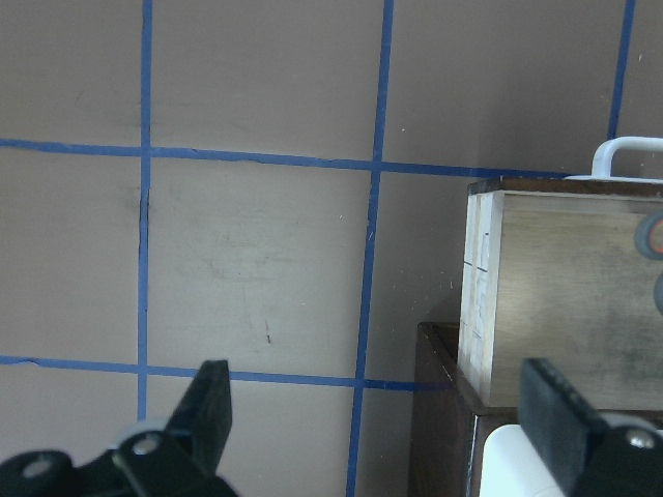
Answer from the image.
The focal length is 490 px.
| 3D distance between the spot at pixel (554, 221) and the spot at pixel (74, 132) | 47.1cm. |
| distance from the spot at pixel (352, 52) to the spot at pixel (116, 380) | 43.4cm. |
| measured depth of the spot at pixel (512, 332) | 39.5cm. |
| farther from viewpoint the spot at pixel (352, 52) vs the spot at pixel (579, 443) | The spot at pixel (352, 52). |
